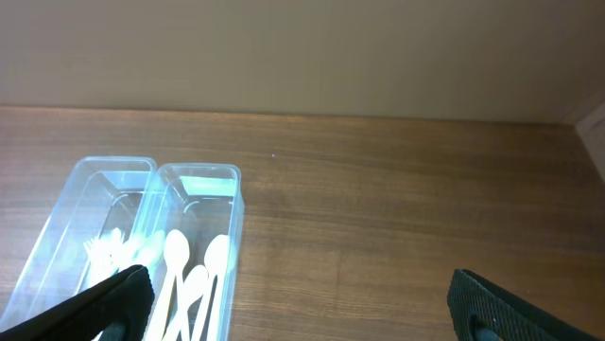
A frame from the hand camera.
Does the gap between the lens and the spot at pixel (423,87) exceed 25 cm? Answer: yes
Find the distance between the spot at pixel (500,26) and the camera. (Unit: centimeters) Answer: 45.8 cm
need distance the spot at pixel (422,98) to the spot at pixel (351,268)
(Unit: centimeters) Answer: 35.1 cm
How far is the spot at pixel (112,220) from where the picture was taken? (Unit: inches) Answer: 21.0 in
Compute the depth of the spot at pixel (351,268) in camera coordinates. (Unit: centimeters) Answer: 48.3 cm
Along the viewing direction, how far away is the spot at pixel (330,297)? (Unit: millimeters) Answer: 461 mm
